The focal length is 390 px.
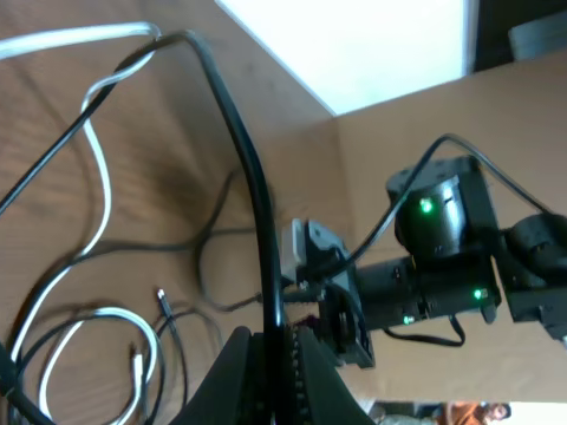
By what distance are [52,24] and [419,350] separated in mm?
1045

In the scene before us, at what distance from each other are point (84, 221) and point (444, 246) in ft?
0.92

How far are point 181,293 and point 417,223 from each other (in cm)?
24.7

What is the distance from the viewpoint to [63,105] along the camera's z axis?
0.31 meters

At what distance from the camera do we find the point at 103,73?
0.35 m

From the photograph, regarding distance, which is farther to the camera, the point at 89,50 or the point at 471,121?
the point at 471,121

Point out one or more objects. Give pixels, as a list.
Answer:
- black cable (258, 182)

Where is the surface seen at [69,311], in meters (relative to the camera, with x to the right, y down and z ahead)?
(-0.160, 0.073, 0.279)

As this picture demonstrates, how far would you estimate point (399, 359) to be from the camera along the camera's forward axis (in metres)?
1.04

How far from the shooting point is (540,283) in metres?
0.26

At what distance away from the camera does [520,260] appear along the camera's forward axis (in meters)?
0.28

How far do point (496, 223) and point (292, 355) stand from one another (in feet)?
0.81

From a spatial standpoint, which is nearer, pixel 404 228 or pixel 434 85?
pixel 404 228

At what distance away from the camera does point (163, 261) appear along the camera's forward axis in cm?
38.1

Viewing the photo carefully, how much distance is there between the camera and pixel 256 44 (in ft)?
2.32

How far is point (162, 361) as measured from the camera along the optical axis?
35.6 centimetres

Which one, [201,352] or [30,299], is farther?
[201,352]

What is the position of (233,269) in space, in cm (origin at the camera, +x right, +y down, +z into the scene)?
(-6.6, 7.4, 49.8)
